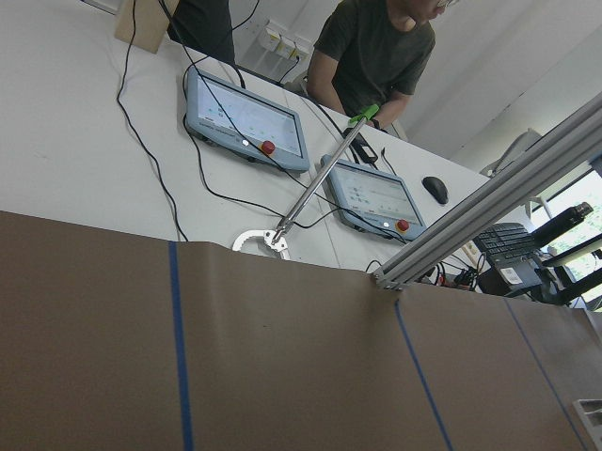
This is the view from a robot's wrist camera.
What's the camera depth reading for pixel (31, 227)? Approximately 48 cm.
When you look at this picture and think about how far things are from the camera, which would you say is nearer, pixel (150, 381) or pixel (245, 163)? Pixel (150, 381).
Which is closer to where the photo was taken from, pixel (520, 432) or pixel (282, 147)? Pixel (520, 432).
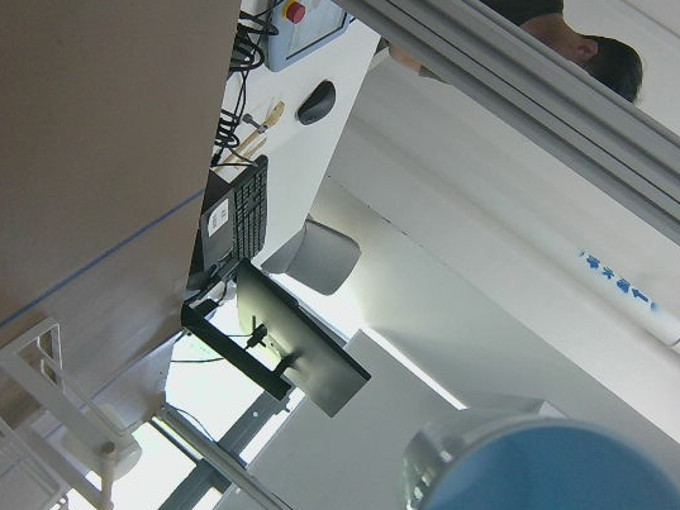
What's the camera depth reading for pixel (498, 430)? Approximately 19 cm.
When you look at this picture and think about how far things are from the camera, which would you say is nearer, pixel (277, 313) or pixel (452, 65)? Pixel (452, 65).
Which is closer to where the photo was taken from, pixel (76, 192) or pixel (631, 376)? Pixel (76, 192).
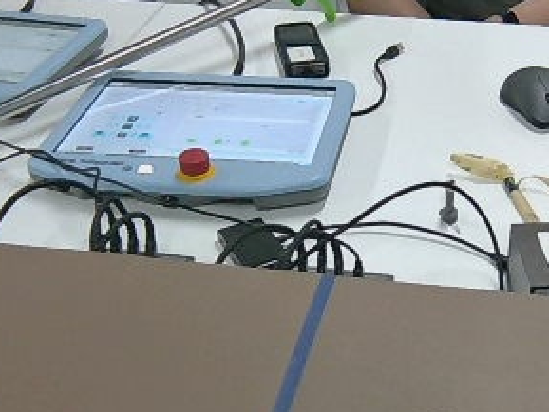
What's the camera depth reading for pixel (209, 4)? Approximately 126 cm.
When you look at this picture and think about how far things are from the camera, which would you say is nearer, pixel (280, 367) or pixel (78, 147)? Pixel (280, 367).
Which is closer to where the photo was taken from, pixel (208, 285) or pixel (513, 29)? Pixel (208, 285).
